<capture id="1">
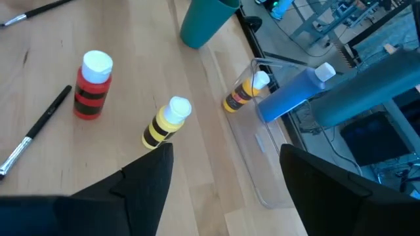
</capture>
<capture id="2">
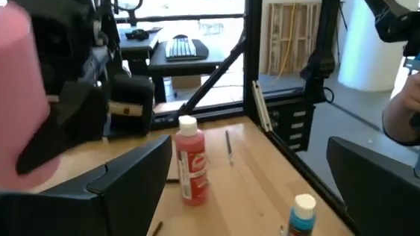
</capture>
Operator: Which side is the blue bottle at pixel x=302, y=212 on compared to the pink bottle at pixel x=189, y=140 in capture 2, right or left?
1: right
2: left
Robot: 1
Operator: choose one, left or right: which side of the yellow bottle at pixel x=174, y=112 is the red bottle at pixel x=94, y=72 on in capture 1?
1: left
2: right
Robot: 1
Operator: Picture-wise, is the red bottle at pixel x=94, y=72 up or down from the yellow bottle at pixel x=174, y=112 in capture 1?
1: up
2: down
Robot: 1
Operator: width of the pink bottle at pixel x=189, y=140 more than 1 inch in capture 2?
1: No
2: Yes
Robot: 2
